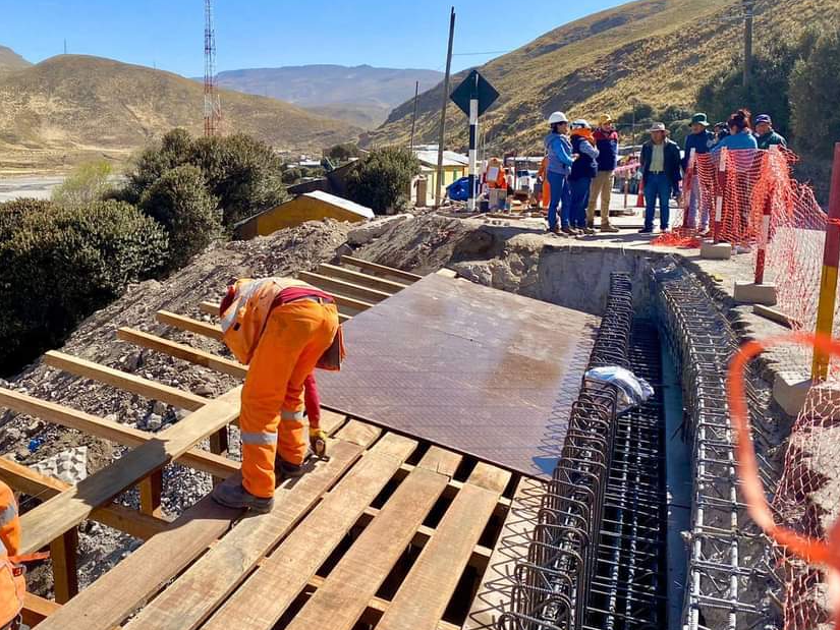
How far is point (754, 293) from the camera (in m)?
6.457
